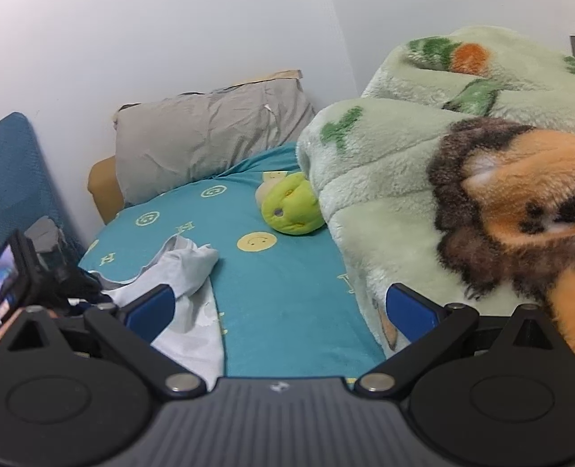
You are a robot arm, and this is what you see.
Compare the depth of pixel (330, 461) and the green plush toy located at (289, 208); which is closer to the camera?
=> pixel (330, 461)
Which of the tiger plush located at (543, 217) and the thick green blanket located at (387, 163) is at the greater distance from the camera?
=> thick green blanket
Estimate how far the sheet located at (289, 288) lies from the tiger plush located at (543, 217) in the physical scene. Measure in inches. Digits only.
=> 14.1
